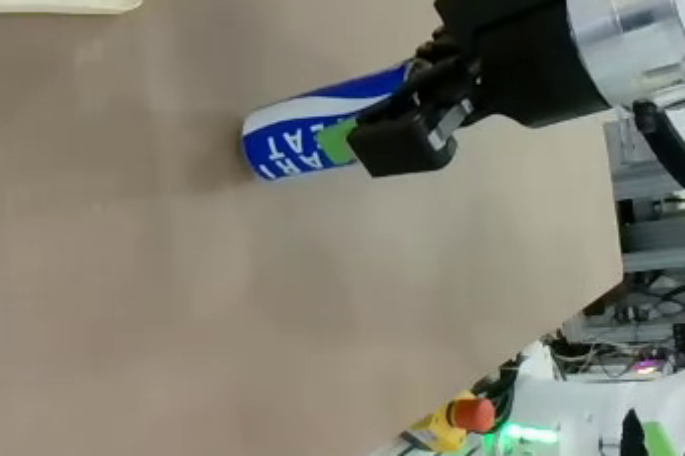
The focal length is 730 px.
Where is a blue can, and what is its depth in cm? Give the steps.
Position in the image: (294, 137)
Edges: (322, 90), (346, 166)
Size in the image = sqrt((346 - 322)**2 + (166 - 90)**2) = 80 px
True size ~ 4.9 cm
Distance = focal length * true size / size in the image = 730 * 4.9 / 80 = 44.7 cm
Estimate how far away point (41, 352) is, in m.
0.35
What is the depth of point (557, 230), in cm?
88.3
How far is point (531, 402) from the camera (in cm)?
96.2
